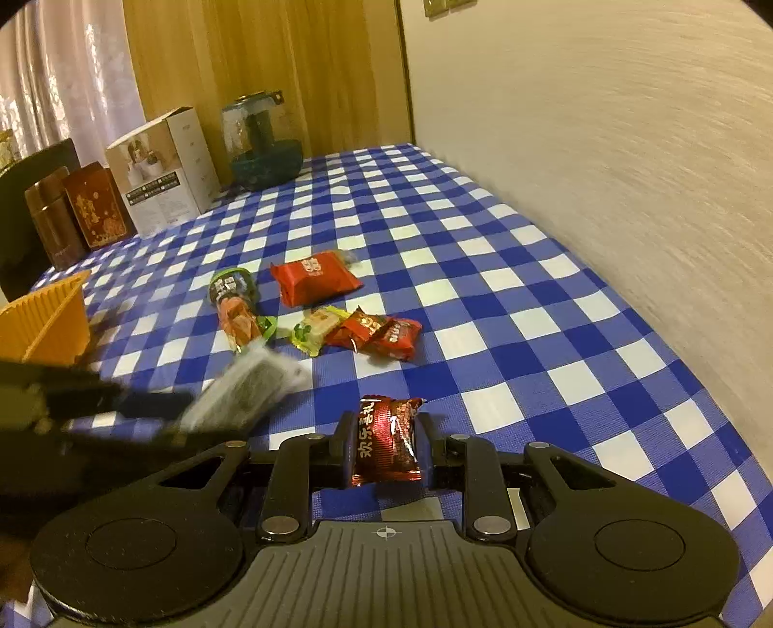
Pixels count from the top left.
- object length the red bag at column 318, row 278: 58 mm
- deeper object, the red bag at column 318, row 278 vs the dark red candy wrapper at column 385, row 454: the red bag
